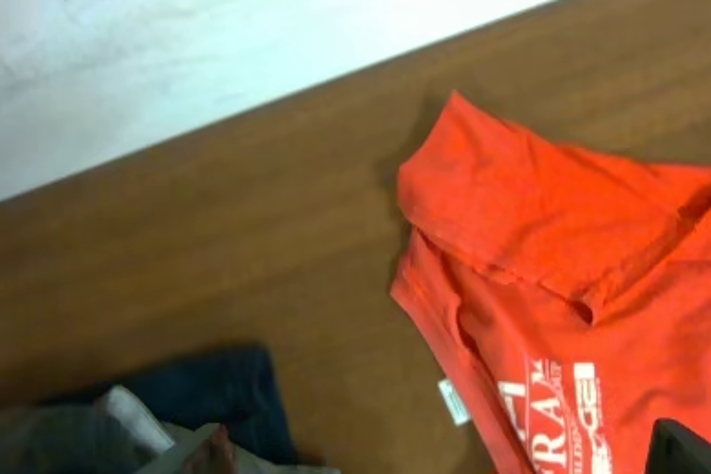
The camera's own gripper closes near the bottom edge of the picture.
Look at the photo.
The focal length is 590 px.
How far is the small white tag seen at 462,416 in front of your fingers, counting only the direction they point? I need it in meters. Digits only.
0.265
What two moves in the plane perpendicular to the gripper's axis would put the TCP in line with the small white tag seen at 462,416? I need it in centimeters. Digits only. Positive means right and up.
+1.2, -23.5
